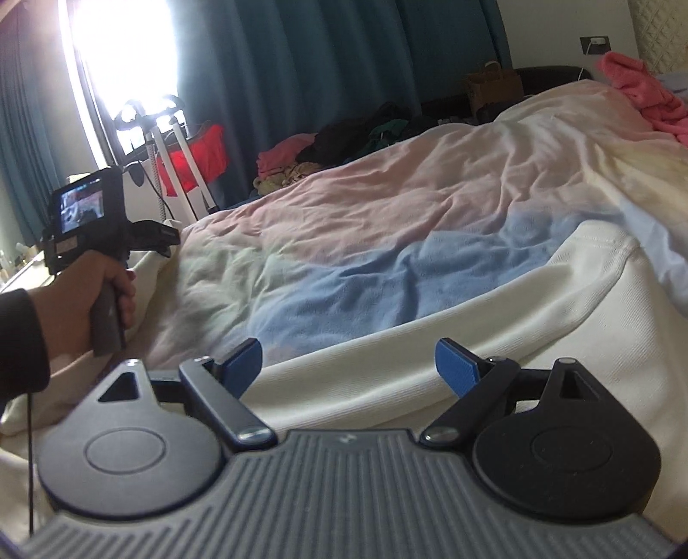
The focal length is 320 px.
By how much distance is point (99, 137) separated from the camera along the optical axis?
1316 millimetres

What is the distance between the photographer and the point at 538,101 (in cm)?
51.6

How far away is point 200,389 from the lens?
0.07 meters

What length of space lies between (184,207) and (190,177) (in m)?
0.19

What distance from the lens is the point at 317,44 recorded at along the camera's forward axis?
48.36 inches

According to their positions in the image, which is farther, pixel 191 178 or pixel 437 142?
pixel 191 178

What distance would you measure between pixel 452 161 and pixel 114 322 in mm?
476

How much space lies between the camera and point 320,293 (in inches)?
10.92

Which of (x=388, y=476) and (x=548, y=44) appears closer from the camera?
(x=388, y=476)

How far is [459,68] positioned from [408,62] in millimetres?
311

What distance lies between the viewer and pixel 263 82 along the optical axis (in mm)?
1281

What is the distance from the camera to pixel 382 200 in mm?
422

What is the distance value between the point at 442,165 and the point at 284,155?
0.98 m

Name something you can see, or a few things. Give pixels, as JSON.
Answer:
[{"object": "pink cloth", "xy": [641, 86]}]

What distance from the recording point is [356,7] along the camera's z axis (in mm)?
1159

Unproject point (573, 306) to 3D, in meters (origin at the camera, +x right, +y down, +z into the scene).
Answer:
(0.134, 0.023, 0.158)

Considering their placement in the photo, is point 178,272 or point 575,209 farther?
point 178,272

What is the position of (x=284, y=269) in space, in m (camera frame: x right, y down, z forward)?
(-0.071, 0.002, 0.341)
